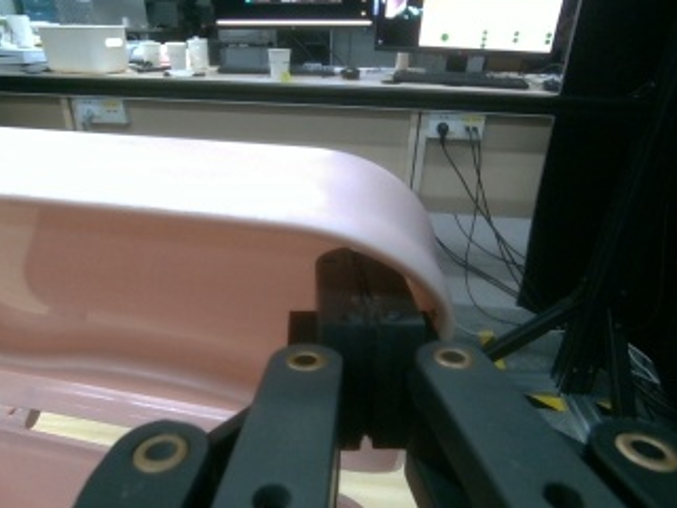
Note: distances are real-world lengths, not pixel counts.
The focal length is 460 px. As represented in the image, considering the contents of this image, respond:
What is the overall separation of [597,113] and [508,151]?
0.479 metres

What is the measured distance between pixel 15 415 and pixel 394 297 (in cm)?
21.7

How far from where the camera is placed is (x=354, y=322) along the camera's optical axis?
7.9 centimetres

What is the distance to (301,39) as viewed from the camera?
5.826ft

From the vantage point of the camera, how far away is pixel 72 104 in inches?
56.71

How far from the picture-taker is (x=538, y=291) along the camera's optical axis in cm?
134.4

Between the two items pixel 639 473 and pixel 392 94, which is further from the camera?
pixel 392 94

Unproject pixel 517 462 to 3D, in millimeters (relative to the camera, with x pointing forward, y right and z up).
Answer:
(52, 20, -23)

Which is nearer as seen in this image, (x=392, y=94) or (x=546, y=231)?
(x=392, y=94)

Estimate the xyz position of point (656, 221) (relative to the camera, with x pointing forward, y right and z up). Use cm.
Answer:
(108.3, 72.3, 7.5)

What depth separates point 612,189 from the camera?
1.157 metres

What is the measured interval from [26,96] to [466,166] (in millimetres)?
1439

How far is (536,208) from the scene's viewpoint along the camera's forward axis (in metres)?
1.273

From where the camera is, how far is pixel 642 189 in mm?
1058

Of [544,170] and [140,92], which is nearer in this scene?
[140,92]

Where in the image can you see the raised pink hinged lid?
(180, 200)

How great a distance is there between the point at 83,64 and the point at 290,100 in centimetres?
85.5

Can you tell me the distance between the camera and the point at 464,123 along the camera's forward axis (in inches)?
57.35
